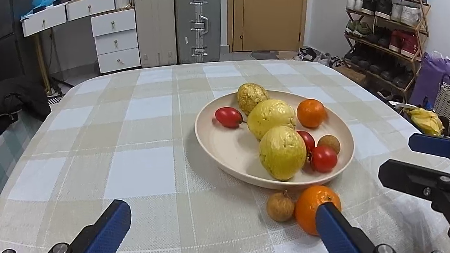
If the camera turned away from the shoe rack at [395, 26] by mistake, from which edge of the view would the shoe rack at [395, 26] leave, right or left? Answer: right
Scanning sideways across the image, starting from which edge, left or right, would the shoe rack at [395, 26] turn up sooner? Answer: right
